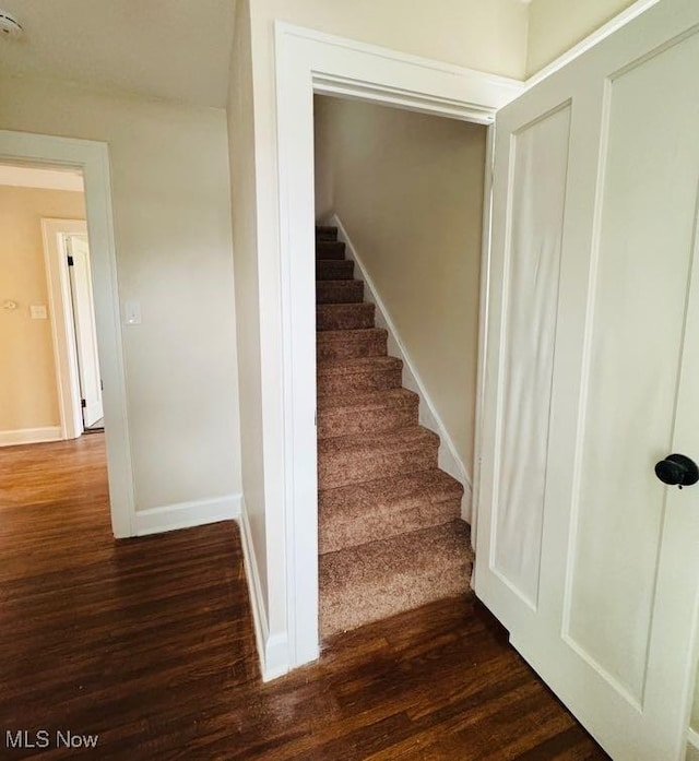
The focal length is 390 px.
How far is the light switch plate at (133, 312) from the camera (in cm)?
216.6
